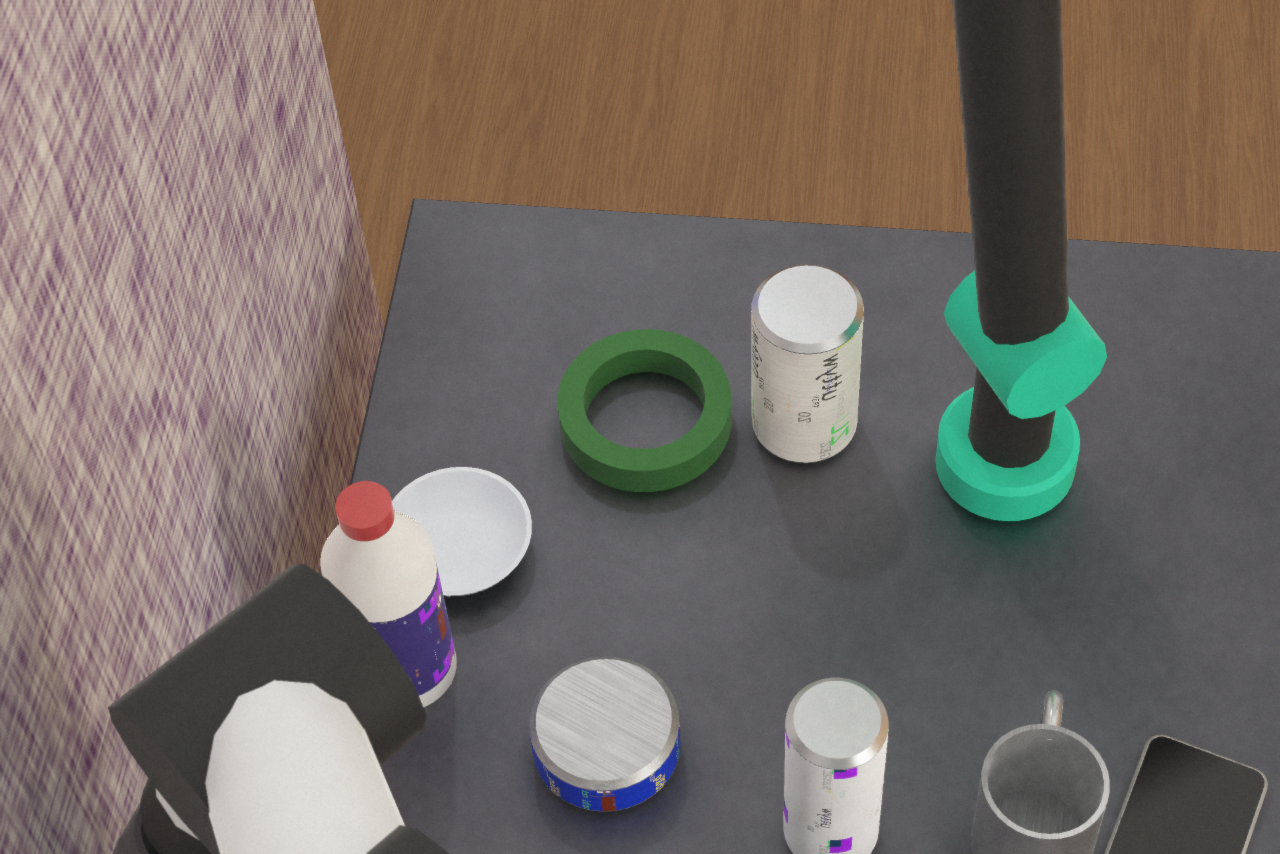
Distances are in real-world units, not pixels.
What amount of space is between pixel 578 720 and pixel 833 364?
25.6 cm

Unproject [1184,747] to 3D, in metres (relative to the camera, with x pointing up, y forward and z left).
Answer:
(-0.181, 1.332, -0.308)

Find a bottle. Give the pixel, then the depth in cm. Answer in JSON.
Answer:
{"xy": [393, 583], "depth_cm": 127.1}

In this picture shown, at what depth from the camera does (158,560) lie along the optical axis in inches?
48.47

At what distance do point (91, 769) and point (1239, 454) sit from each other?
723 mm

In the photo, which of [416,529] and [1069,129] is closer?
[416,529]

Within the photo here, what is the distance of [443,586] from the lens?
1.41 m

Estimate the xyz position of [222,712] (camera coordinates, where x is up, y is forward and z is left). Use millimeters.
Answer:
(-111, 914, 162)

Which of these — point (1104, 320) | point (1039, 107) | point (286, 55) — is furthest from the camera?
point (1104, 320)

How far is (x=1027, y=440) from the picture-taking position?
1.39 metres

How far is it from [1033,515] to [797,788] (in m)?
0.28

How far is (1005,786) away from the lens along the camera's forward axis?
1.31m

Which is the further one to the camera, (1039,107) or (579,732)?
(579,732)

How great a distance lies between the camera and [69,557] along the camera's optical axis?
1093 mm

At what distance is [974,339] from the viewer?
133.4 centimetres

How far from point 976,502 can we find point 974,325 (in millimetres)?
138

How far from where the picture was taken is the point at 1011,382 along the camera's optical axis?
1.31 metres

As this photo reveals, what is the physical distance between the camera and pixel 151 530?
1.22 m
